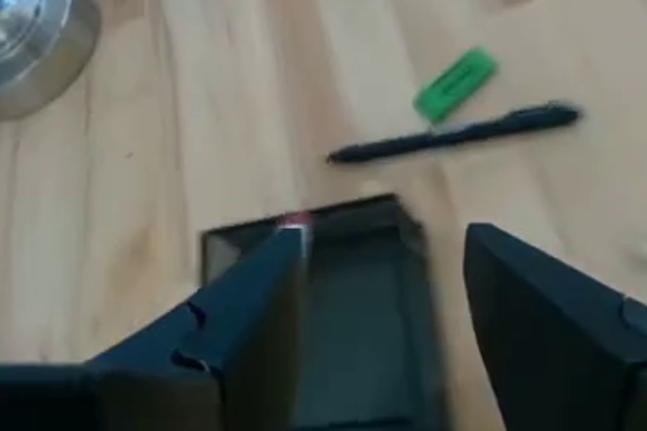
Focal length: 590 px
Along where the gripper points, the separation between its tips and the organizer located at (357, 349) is 14.6 centimetres.
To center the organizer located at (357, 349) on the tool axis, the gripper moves 0.1 centimetres to the right and 13.6 centimetres down.
